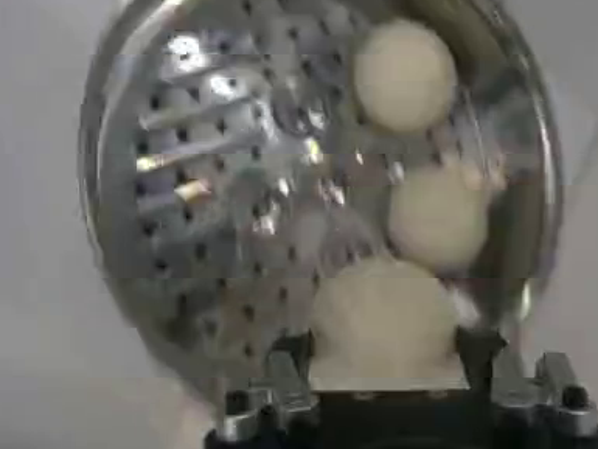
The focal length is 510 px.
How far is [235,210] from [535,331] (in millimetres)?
386

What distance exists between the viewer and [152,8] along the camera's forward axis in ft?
0.99

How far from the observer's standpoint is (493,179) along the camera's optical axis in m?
0.36

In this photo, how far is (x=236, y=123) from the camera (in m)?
0.33

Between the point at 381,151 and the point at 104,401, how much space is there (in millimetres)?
302

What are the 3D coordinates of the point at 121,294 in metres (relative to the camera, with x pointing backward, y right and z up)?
(-0.289, -0.095, -0.038)

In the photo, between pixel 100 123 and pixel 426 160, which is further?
pixel 426 160

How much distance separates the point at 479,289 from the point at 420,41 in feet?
0.57

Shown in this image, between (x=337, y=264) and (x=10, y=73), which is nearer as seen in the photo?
(x=337, y=264)

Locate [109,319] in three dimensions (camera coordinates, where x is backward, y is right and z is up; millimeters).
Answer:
(-442, -155, -78)

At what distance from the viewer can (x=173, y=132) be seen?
0.32 m

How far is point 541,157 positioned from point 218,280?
0.756 feet

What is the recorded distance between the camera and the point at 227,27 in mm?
334

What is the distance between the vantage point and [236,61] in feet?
1.10

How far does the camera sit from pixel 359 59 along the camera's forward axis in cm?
31.6

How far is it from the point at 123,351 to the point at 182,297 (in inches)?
6.21

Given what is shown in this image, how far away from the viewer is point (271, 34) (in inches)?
13.53

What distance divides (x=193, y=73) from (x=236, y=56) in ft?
0.10

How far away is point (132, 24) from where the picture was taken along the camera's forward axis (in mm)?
292

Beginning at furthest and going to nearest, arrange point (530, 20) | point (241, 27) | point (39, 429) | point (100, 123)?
point (530, 20) > point (39, 429) > point (241, 27) > point (100, 123)

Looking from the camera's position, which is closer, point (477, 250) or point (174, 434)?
point (477, 250)

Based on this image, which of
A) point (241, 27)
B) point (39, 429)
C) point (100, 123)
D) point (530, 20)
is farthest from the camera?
point (530, 20)

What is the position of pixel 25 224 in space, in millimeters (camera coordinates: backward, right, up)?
(-426, -212, 0)
